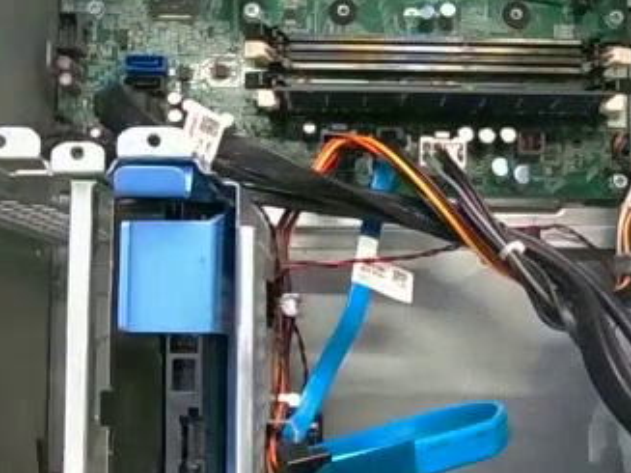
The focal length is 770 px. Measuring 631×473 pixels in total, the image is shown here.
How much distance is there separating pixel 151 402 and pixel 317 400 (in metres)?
0.09

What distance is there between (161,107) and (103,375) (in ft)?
0.54

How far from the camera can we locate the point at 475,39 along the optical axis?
0.33 m

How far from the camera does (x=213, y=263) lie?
18.2 centimetres

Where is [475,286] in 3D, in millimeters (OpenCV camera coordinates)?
(72, 22, 336)

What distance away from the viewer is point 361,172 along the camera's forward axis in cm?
30.1

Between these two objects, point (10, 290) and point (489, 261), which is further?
point (10, 290)

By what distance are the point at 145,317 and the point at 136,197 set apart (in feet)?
0.09

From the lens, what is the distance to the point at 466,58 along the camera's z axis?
32.3 centimetres

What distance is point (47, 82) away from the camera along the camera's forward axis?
1.048 ft

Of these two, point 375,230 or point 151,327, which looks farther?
point 375,230

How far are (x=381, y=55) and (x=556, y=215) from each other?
0.10 metres

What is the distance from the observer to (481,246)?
0.869ft

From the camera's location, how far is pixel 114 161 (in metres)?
0.19

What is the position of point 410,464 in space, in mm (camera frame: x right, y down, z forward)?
(18, 43, 143)

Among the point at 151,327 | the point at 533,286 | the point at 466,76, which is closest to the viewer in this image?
the point at 151,327

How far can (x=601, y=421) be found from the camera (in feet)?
0.88
